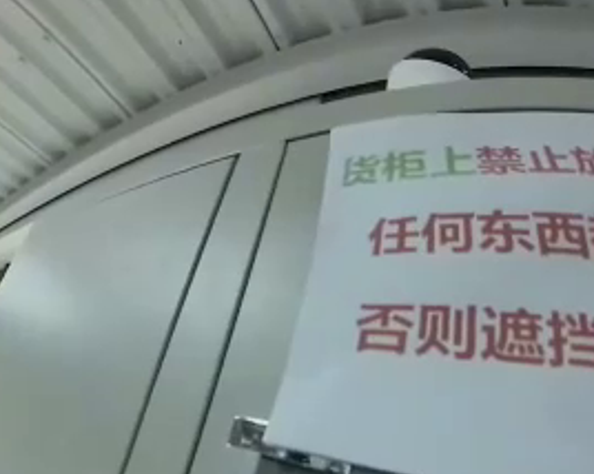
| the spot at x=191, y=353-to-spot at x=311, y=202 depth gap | 1 in. |
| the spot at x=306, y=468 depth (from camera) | 4 in. |
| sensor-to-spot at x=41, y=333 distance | 7 in. |
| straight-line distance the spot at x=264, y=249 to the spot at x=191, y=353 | 2 in. |
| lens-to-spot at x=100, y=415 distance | 5 in. |
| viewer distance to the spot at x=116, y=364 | 5 in. |
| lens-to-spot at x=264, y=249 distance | 6 in. |
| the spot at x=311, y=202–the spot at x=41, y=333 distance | 8 in. |
